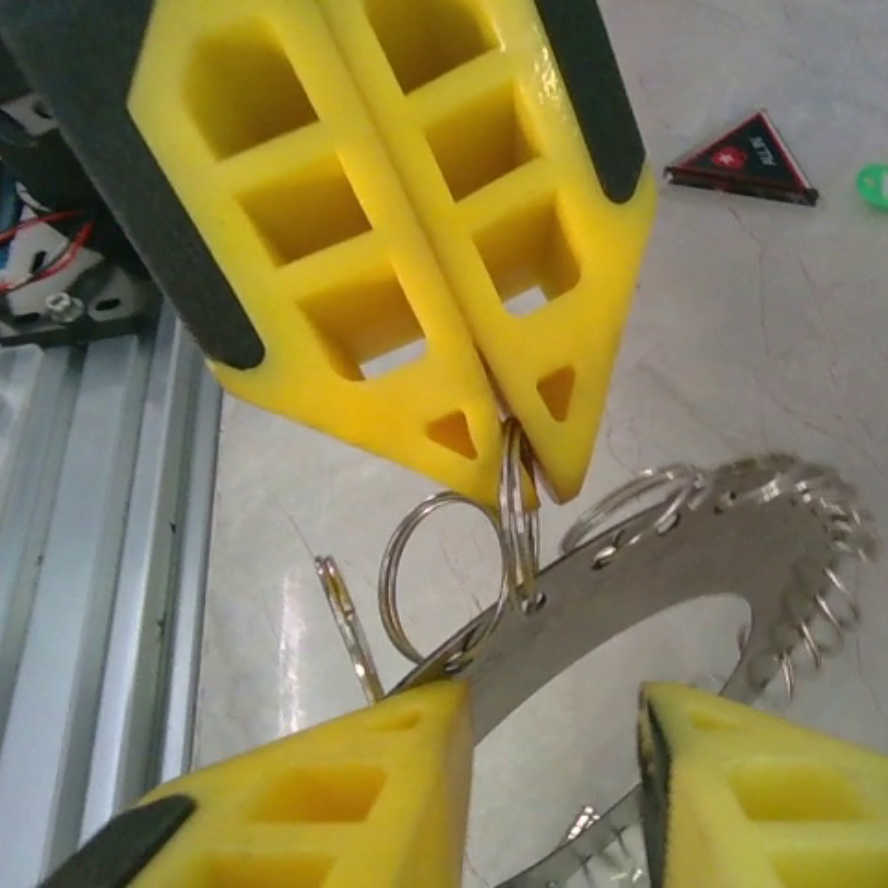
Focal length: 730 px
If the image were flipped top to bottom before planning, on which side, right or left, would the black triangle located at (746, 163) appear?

right

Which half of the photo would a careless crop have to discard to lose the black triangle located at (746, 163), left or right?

right

